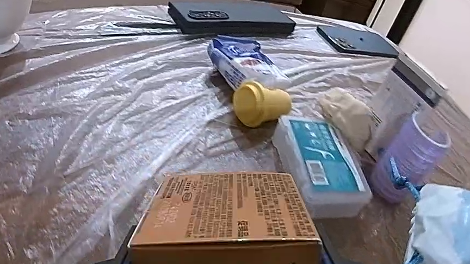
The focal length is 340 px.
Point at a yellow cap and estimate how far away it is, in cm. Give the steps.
Position in the image: (259, 102)
Opposite edges: (253, 127), (266, 87)
Size in pixels = √((266 - 253)² + (127 - 87)²) = 42 px
Actual size ≈ 3.2 cm
Depth = focal length × actual size / size in pixels = 340 × 3.2 / 42 = 25.9 cm
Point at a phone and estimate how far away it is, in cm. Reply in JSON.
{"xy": [359, 40], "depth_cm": 44.3}
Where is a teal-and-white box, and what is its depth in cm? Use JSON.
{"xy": [323, 165], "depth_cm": 21.5}
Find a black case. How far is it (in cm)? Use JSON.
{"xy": [231, 17], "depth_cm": 36.1}
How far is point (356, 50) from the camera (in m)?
0.414
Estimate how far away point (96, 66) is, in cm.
27.3
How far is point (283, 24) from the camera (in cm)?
38.7
